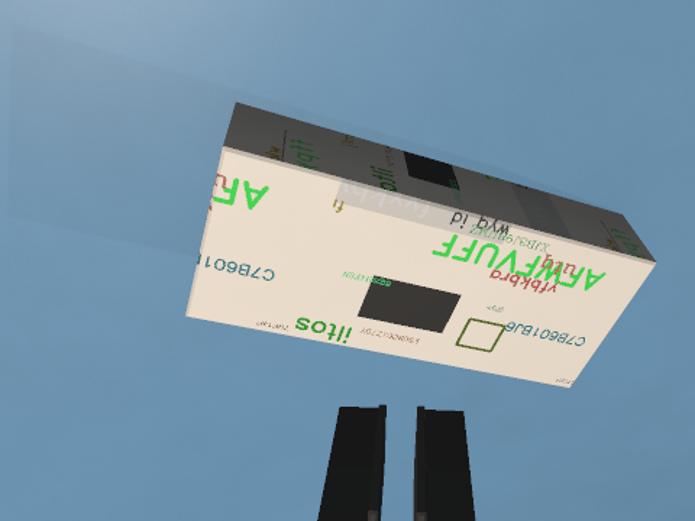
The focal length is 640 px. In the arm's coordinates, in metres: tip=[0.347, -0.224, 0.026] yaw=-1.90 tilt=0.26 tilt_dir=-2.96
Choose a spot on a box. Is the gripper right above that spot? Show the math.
Box: at (407, 253)
Where the gripper would land: (376, 233)
Gap right in the picture ≈ 0.009 m
Gap up in the picture ≈ -0.007 m
Picture right, in the arm's axes = (cos(yaw), sin(yaw)) = (cos(-1.90), sin(-1.90)) = (-0.323, -0.946)
Picture up, in the arm's axes = (-sin(yaw), cos(yaw)) = (0.946, -0.323)
Move = gap right × picture right + gap up × picture up = 0.009 × (-0.323, -0.946) + (-0.007) × (0.946, -0.323) = (-0.010, -0.006) m
Goal = tip + move = (0.347, -0.224) + (-0.010, -0.006) = (0.337, -0.230) m
Distance to move = √((-0.010)² + (-0.006)²) = 0.012 m
Lined up (within 0.02 m)? 0.012 < 0.02, so yes
